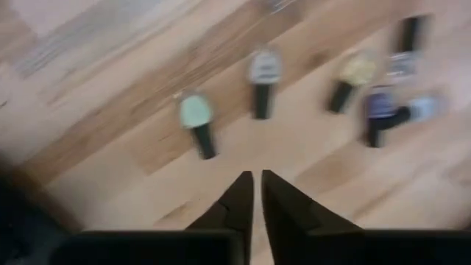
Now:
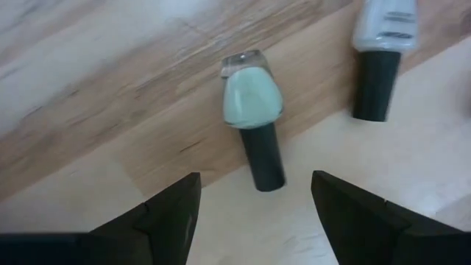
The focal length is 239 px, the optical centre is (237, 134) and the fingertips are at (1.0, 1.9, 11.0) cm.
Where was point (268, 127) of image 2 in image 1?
[204, 126]
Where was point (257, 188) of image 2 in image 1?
[203, 157]
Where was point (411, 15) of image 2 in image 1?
[274, 66]
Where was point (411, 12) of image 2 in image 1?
[274, 64]
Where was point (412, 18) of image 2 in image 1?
[275, 67]
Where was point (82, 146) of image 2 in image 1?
[103, 141]
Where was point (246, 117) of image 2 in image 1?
[192, 122]
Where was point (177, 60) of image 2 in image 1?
[153, 92]
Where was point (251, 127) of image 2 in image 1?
[195, 127]
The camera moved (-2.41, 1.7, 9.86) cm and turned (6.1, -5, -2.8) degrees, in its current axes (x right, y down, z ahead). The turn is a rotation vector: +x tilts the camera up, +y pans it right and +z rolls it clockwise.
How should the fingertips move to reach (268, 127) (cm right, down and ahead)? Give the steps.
In image 1: (204, 126)
Lens distortion: small
Without the rotation = (204, 126) rotated by (-6.1, 5, 2.8) degrees = (225, 150)
Parallax in x = 225 - 268 = -43 px
Pixels from centre = 225 - 237 = -12 px
Depth = (focal length * move right - pixels from centre * move ahead) / parallax = (239 * (-2.41) - (-12) * 9.86) / (-43) = (-575.99 - (-118.32)) / (-43) = -457.67 / (-43) = 10.6 cm
Right of the camera = (x - centre x) * depth / focal length = (268 - 237) * 10.6 / 239 = 1.4 cm
Down from the camera = (y - centre y) * depth / focal length = (127 - 134) * 10.6 / 239 = -0.3 cm
From the fingertips = (right, down, depth) - fingertips = (1.4, -0.3, 10.6) - (1.0, 1.9, 11.0) = (0.4, -2.2, -0.4) cm
Would closing now pinch that exact spot? no
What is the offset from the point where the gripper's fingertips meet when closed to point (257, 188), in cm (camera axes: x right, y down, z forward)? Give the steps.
In image 1: (203, 157)
Lens distortion: small
Without the rotation = (203, 157) rotated by (-6.1, 5, 2.8) degrees = (222, 182)
Parallax in x = 222 - 257 = -35 px
Pixels from centre = 222 - 237 = -15 px
Depth = (focal length * move right - pixels from centre * move ahead) / parallax = (239 * (-2.41) - (-15) * 9.86) / (-35) = (-575.99 - (-147.9)) / (-35) = -428.09 / (-35) = 12.2 cm
Right of the camera = (x - centre x) * depth / focal length = (257 - 237) * 12.2 / 239 = 1.0 cm
Down from the camera = (y - centre y) * depth / focal length = (188 - 134) * 12.2 / 239 = 2.8 cm
From the fingertips = (right, down, depth) - fingertips = (1.0, 2.8, 12.2) - (1.0, 1.9, 11.0) = (0.0, 0.9, 1.2) cm
Would closing now pinch that exact spot? maybe
